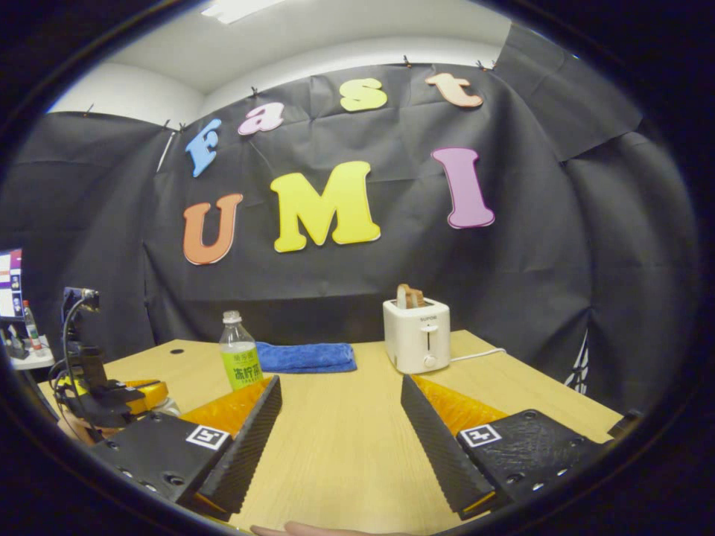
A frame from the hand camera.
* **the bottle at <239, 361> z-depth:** 30cm
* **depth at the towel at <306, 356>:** 57cm
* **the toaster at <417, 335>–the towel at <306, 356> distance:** 30cm
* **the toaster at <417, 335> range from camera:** 45cm
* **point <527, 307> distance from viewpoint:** 59cm
